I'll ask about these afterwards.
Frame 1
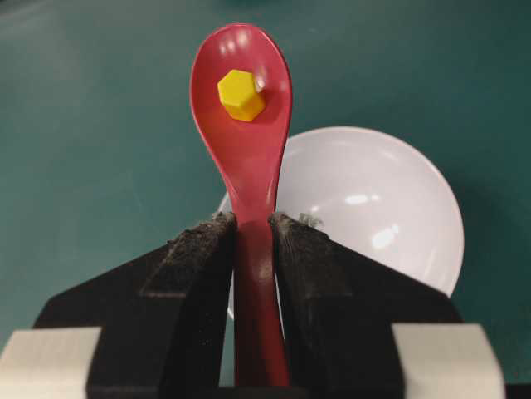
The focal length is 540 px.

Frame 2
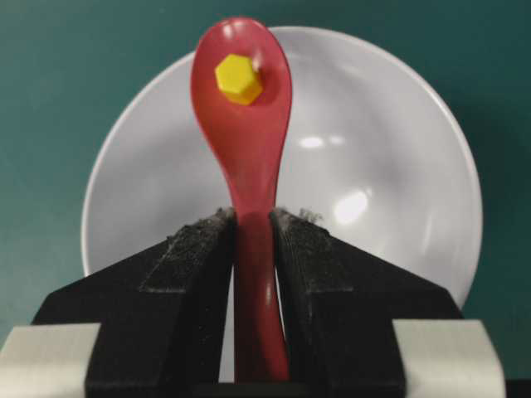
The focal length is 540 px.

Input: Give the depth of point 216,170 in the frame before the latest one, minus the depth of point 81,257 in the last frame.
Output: 15.8 cm
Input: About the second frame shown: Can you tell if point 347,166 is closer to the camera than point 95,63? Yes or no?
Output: yes
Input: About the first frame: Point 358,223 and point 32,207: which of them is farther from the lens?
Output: point 32,207
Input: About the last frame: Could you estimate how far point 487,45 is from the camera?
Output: approx. 29.4 cm
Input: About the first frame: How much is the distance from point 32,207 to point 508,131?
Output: approx. 42.3 cm
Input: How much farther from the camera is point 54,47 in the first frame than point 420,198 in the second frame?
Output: 37.2 cm
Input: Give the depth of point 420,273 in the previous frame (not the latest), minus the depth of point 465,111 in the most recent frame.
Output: 6.8 cm
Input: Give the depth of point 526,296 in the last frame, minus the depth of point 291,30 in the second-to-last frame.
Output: -27.6 cm
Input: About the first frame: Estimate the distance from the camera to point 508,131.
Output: approx. 41.8 cm
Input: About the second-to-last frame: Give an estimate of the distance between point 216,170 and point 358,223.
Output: approx. 13.9 cm
